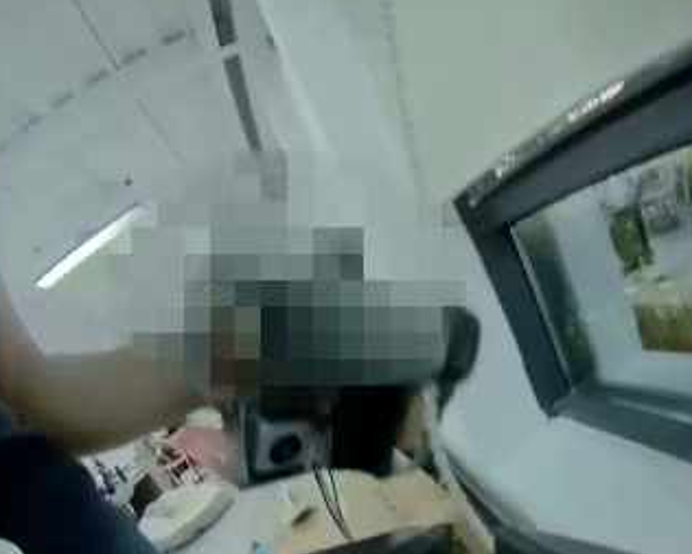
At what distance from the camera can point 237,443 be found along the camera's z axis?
0.525ft

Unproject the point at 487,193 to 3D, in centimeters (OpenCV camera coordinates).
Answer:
(32.2, -21.3, 75.8)

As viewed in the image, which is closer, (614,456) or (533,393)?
(614,456)

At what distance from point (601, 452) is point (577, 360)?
0.34 m

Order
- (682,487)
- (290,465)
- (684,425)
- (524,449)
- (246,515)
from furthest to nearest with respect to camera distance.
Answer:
(246,515) → (524,449) → (684,425) → (682,487) → (290,465)

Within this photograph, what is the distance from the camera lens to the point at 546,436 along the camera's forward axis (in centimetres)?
70.3

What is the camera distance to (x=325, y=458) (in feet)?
0.56

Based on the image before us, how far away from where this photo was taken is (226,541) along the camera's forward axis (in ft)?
7.45

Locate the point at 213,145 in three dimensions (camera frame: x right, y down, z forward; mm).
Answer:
(-1200, -1169, 3104)

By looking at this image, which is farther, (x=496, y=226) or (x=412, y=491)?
(x=496, y=226)

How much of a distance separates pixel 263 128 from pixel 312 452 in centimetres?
299.8

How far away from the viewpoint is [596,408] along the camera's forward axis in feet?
2.10

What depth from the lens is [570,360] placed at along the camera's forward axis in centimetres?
79.9

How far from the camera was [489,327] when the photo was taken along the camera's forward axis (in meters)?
0.80

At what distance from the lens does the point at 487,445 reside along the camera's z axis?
2.458 ft

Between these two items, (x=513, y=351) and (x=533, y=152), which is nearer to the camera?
(x=533, y=152)

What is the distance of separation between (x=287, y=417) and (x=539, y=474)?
0.75 metres

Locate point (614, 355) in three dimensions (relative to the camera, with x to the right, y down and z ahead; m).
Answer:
(0.849, 0.220, 0.807)

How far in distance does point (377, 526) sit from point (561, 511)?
0.41 meters

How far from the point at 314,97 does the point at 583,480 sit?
3.611ft

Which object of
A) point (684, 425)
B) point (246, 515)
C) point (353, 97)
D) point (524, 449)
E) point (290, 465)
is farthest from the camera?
point (246, 515)

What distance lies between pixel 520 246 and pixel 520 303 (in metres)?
0.16

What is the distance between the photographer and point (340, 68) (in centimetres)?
86.0
